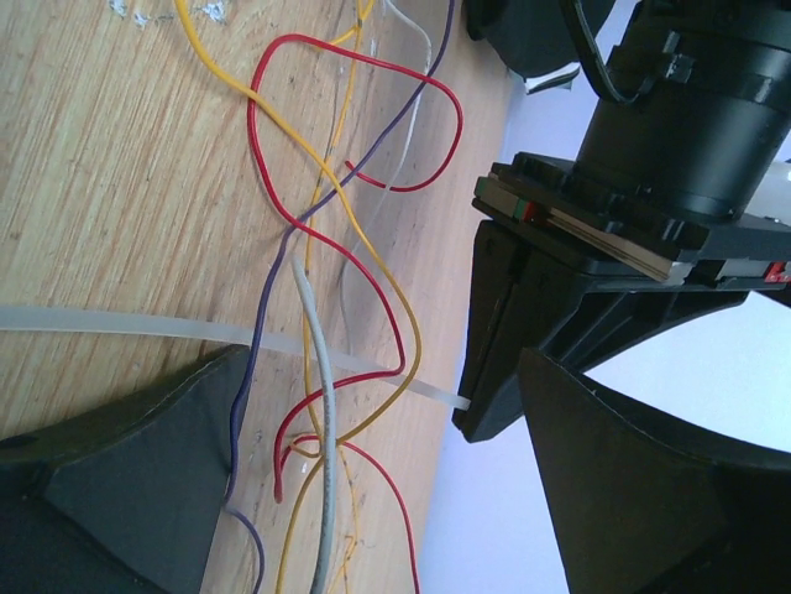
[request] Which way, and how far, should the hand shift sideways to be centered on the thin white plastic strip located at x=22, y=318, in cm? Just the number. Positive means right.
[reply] -6.2
